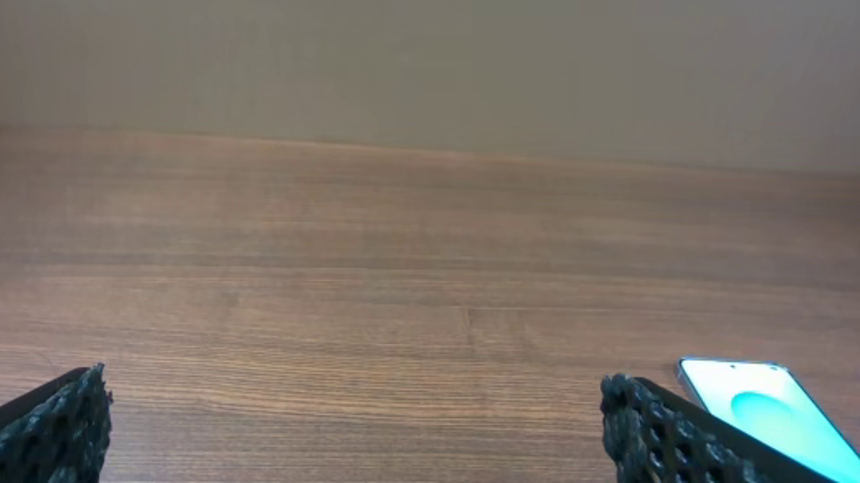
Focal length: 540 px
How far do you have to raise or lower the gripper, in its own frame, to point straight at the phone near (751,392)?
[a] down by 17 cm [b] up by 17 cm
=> [a]
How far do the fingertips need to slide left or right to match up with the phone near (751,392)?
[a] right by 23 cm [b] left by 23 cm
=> [a]
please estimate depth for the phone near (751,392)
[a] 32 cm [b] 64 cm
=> [a]
